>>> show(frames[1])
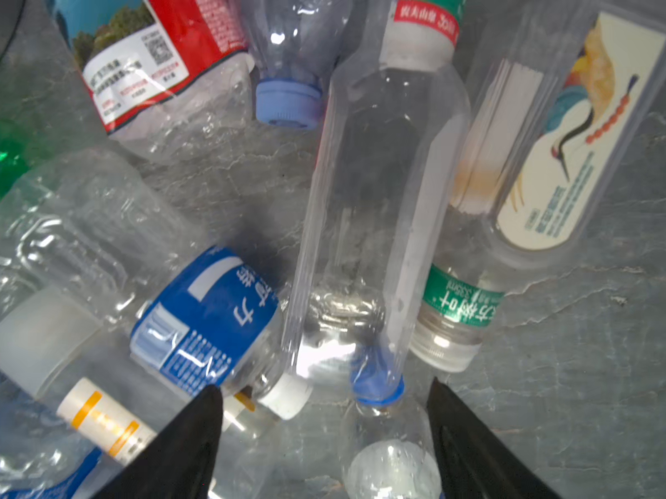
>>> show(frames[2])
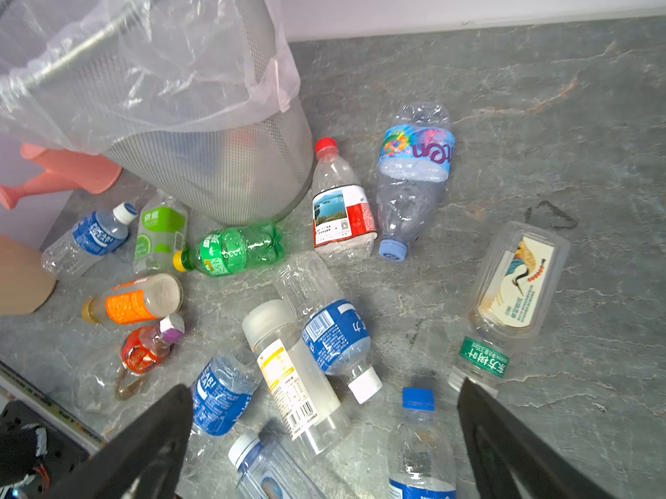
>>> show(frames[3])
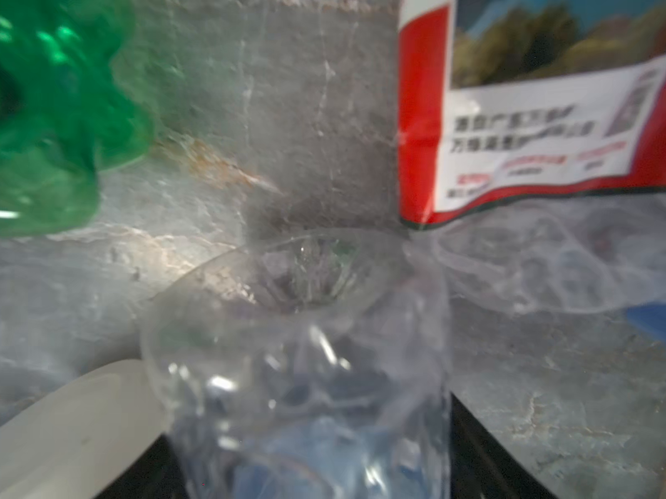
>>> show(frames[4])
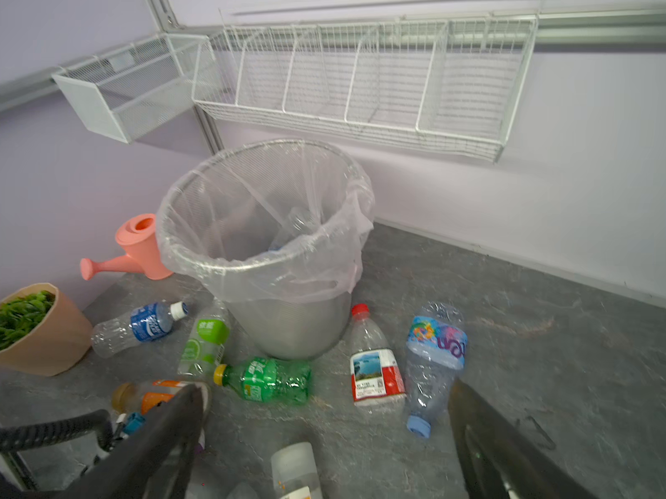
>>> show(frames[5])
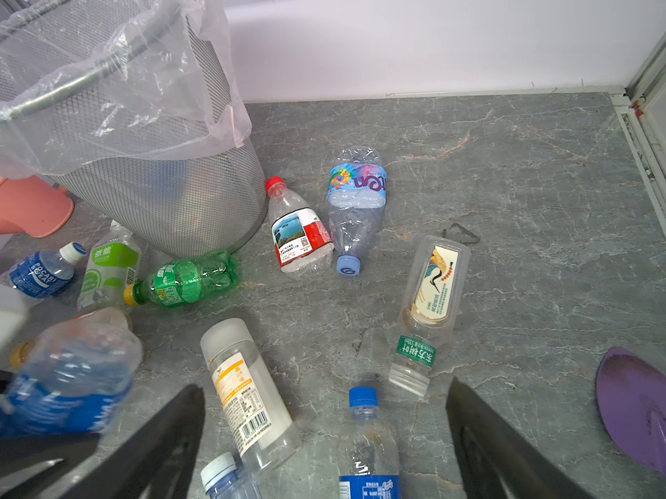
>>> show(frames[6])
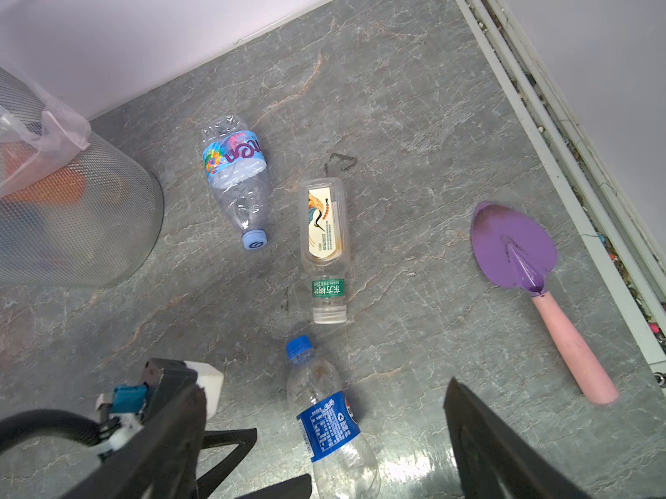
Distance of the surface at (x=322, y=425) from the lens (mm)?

279 millimeters

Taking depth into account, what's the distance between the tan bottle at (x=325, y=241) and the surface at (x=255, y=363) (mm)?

181 millimeters

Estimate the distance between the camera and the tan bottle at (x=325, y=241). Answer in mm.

326 millimeters

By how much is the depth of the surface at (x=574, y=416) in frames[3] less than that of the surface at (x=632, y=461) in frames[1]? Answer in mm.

86 millimeters

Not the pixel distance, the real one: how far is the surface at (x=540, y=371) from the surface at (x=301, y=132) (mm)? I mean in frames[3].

123 millimeters

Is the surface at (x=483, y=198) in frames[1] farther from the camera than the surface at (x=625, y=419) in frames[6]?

No

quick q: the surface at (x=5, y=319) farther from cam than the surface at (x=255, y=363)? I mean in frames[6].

Yes

